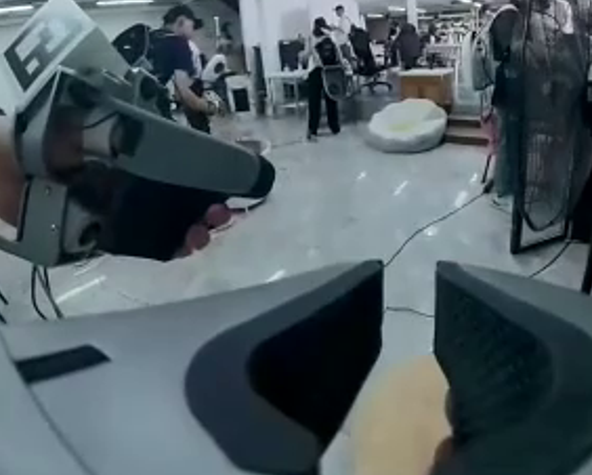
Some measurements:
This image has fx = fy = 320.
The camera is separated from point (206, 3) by 607.8 cm.
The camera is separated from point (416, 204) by 239.9 cm.
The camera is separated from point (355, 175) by 311.5 cm.
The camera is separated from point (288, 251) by 227.9 cm.
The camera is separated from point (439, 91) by 344.3 cm.
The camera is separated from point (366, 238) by 219.5 cm.
